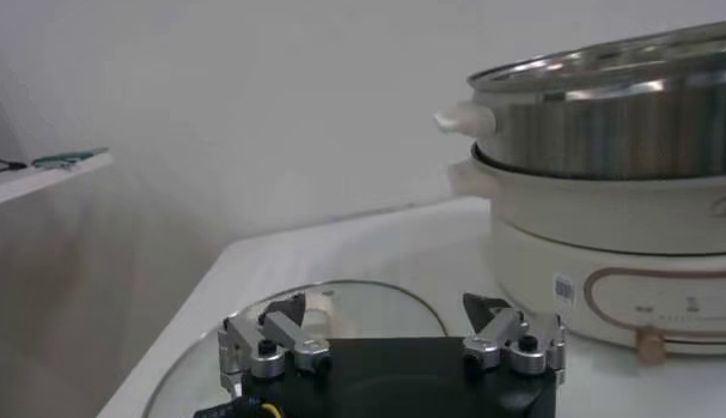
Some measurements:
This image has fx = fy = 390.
Assess if the point at (286, 179) is at a larger distance from the camera than the steamer at pixel (612, 140). yep
How far does the point at (329, 101) lie from the point of view of this shot in m? roughly 0.650m
Going by depth from the camera, is the point at (177, 308) the nearer one relative to the point at (585, 179)? nope
Tell me whether the point at (540, 157) is closer to the camera than the point at (142, 173). yep
distance camera the point at (618, 321)
[m] roughly 0.294m
